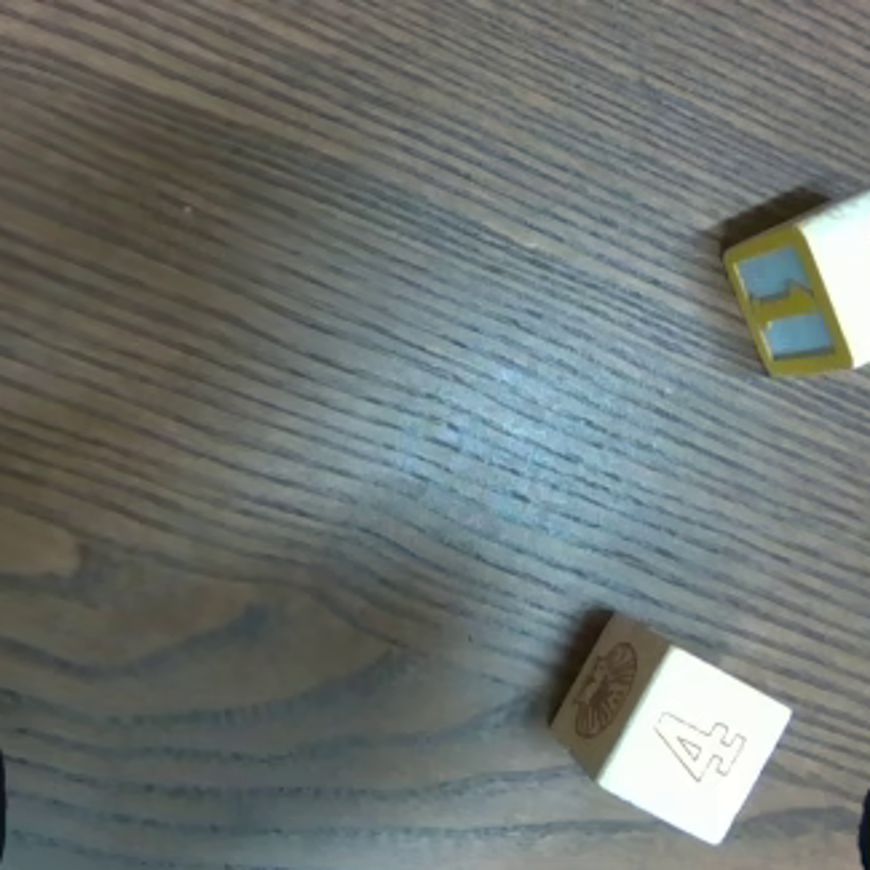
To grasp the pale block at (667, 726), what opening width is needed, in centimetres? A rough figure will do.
Approximately 4 centimetres.
